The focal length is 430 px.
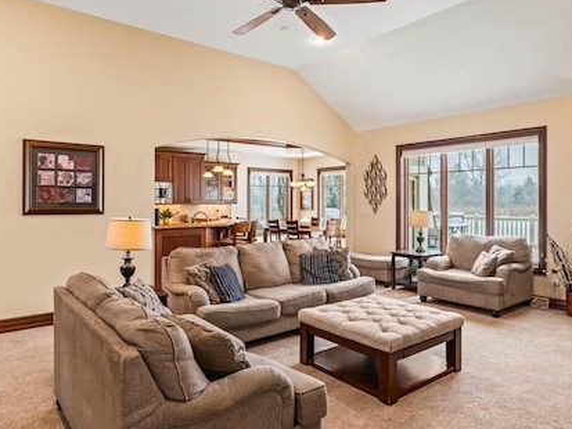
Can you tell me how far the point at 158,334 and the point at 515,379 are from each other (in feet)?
9.30

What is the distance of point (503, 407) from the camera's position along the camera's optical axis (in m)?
2.83

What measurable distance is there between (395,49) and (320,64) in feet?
4.24

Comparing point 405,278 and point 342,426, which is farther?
point 405,278

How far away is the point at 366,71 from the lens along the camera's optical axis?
6.20 m

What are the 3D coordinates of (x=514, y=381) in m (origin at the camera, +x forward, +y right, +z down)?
(3.23, 1.73, 1.26)

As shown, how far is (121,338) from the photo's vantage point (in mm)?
1805

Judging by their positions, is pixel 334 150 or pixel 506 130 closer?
pixel 506 130

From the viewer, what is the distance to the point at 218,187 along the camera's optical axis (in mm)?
11021

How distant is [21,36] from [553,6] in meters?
5.46

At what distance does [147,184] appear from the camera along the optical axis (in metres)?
5.44

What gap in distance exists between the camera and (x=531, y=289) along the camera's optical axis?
18.3ft

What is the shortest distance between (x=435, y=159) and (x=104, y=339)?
630 cm

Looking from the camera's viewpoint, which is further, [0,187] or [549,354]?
[0,187]

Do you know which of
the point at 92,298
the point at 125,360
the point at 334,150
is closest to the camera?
the point at 125,360

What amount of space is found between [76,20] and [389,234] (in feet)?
18.4

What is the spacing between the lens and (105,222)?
514 cm

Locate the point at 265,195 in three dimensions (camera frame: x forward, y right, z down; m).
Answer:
(12.17, -0.58, -0.54)

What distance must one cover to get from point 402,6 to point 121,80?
335 cm

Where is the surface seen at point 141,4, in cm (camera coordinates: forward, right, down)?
(452, -153, -224)

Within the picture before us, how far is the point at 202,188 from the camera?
10.6 meters

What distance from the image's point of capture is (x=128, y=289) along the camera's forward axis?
8.53ft

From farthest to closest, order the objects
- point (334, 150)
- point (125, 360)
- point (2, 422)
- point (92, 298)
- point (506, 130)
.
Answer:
point (334, 150) → point (506, 130) → point (2, 422) → point (92, 298) → point (125, 360)
